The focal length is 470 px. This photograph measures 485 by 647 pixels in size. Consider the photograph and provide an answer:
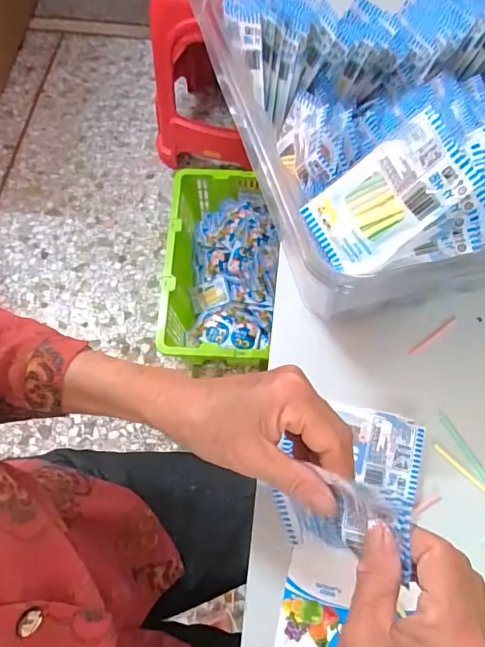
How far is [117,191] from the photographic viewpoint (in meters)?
1.32

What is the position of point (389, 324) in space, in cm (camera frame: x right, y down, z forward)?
(13.4, 0.1, 42.8)

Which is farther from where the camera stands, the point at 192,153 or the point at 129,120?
the point at 129,120

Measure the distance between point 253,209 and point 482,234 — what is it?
2.981 feet

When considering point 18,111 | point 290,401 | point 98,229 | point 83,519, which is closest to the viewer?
point 290,401

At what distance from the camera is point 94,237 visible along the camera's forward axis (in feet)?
4.15

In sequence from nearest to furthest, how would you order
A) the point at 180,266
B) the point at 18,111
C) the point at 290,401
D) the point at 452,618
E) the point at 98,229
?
the point at 452,618, the point at 290,401, the point at 180,266, the point at 98,229, the point at 18,111

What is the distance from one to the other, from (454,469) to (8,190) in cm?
132.2

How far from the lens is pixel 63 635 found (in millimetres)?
279

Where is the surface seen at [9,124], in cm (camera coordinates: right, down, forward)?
(-66.6, -56.8, 140.1)

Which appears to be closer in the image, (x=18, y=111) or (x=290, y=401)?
(x=290, y=401)

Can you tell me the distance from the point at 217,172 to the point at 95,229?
1.215 feet

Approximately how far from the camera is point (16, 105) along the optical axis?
56.00 inches

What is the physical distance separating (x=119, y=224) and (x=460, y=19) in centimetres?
97.7

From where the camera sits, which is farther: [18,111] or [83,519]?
[18,111]

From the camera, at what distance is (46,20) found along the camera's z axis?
5.108ft

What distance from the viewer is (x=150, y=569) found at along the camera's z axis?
46.7cm

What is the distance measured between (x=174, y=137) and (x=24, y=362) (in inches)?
41.91

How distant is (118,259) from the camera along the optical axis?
4.014 feet

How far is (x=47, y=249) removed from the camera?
4.067 feet

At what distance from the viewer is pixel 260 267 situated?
1.12m

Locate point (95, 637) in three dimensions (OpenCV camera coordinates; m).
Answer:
(-0.090, 0.193, 0.288)

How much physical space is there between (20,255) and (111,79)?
63.5 cm
